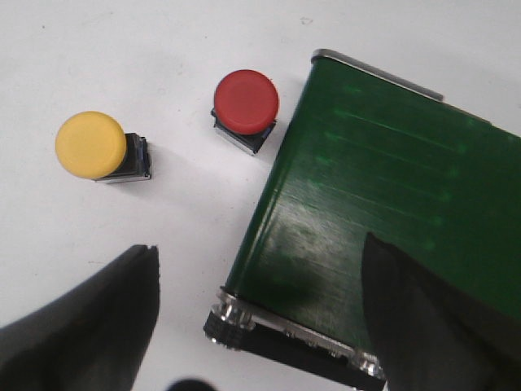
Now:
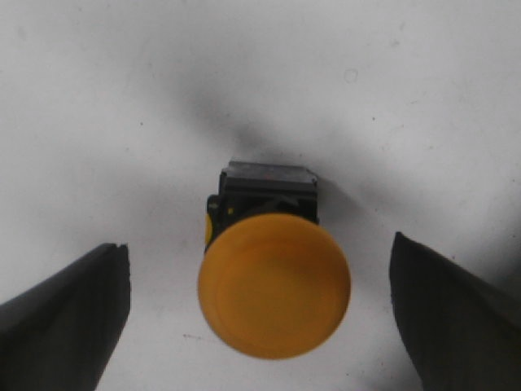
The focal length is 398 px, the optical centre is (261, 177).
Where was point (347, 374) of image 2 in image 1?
[202, 272]
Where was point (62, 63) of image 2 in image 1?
[8, 109]
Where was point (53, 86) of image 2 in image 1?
[3, 122]
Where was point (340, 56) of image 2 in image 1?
[154, 81]
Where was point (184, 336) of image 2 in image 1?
[89, 263]
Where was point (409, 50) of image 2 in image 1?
[189, 73]
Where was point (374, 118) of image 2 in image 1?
[179, 109]
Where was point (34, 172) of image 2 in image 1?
out of view
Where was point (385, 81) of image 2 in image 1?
[180, 90]
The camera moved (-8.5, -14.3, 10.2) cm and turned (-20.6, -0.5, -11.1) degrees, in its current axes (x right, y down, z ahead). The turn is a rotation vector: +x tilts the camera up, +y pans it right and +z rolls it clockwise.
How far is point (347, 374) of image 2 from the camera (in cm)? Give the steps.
In image 1: (202, 272)
Lens distortion: small
Without the rotation = (202, 272) rotated by (20.6, 0.5, 11.1) degrees = (203, 115)
Disparity in y = 115 - 374 = -259 px
Pixels from centre = 115 - 177 = -62 px
Depth = (focal length * move down - pixels from centre * move ahead) / disparity = (398 * (-14.3) - (-62) * 10.2) / (-259) = (-5691.4 - (-632.4)) / (-259) = -5059 / (-259) = 19.5 cm
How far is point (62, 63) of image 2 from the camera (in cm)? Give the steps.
In image 1: (8, 109)
Lens distortion: small
Without the rotation = (8, 109) rotated by (20.6, 0.5, 11.1) degrees = (7, -113)
Disparity in y = -113 - 63 = -176 px
Pixels from centre = -113 - 177 = -290 px
Depth = (focal length * move down - pixels from centre * move ahead) / disparity = (398 * (-14.3) - (-290) * 10.2) / (-176) = (-5691.4 - (-2958)) / (-176) = -2733.4 / (-176) = 15.5 cm
